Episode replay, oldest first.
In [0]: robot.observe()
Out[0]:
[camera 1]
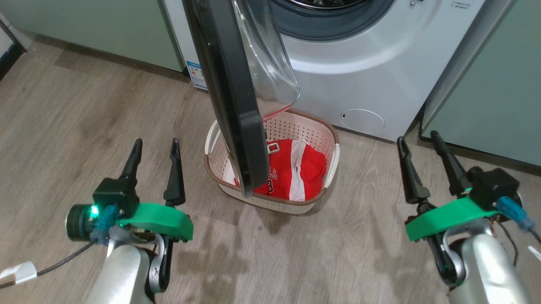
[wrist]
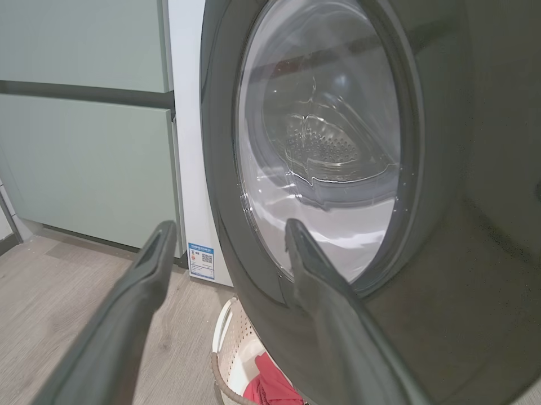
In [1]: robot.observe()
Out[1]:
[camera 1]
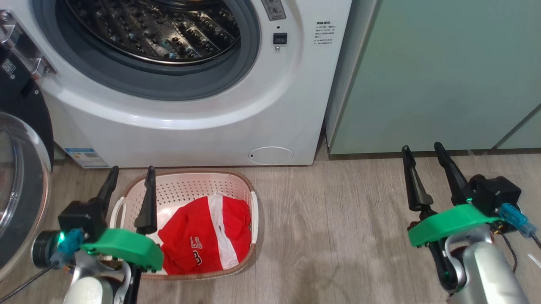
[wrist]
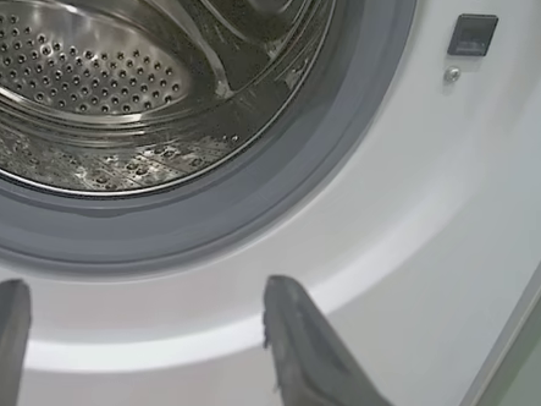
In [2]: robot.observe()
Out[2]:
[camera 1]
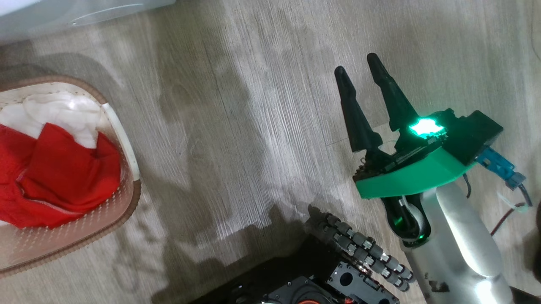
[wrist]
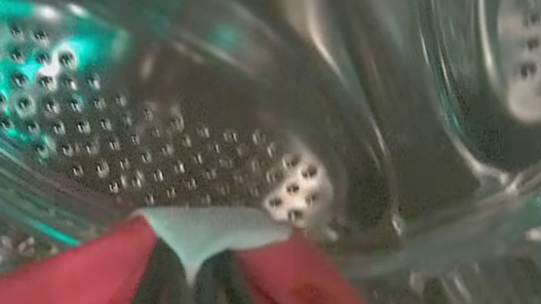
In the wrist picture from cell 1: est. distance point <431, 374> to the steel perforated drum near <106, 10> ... 51 cm
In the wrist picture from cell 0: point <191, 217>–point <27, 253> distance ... 62 cm
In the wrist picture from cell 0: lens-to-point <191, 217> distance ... 62 cm
